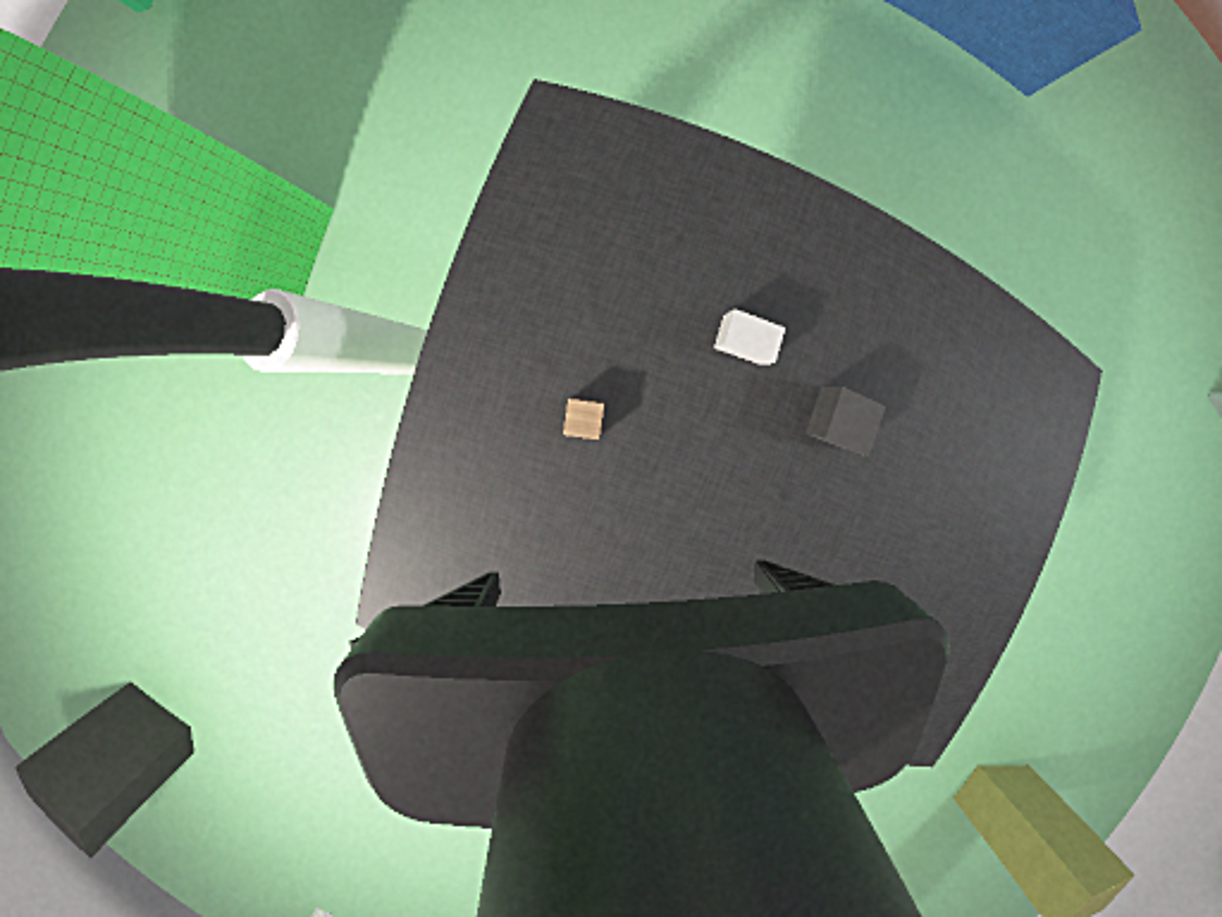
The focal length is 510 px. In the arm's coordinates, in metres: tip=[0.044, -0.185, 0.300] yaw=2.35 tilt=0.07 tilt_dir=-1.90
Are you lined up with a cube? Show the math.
Cube: pixel (583, 419)
Where the gripper would land: (615, 451)
Error right in the image ≈ -0.027 m
Error up in the image ≈ 0.035 m
Image right, in the arm's axes = (cos(yaw), sin(yaw)) = (cos(2.35), sin(2.35)) = (-0.703, 0.711)
Image up, in the arm's axes = (-sin(yaw), cos(yaw)) = (-0.711, -0.703)
Move = error right * image right + error up * image up = -0.027 * (-0.703, 0.711) + 0.035 * (-0.711, -0.703) = (-0.006, -0.044) m
New position = tip + move = (0.044, -0.185) + (-0.006, -0.044) = (0.038, -0.229) m
Length of the move = sqrt((-0.006)^2 + (-0.044)^2) = 0.044 m
Lined up (within 0.02 m)? 0.044 >= 0.02, so no
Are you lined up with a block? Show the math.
Block: pixel (750, 337)
Where the gripper would land: (615, 451)
Error right in the image ≈ 0.123 m
Error up in the image ≈ 0.105 m
Image right, in the arm's axes = (cos(yaw), sin(yaw)) = (cos(2.35), sin(2.35)) = (-0.703, 0.711)
Image up, in the arm's axes = (-sin(yaw), cos(yaw)) = (-0.711, -0.703)
Move = error right * image right + error up * image up = 0.123 * (-0.703, 0.711) + 0.105 * (-0.711, -0.703) = (-0.161, 0.014) m
New position = tip + move = (0.044, -0.185) + (-0.161, 0.014) = (-0.117, -0.171) m
Length of the move = sqrt((-0.161)^2 + 0.014^2) = 0.162 m
Lined up (within 0.02 m)? 0.162 >= 0.02, so no
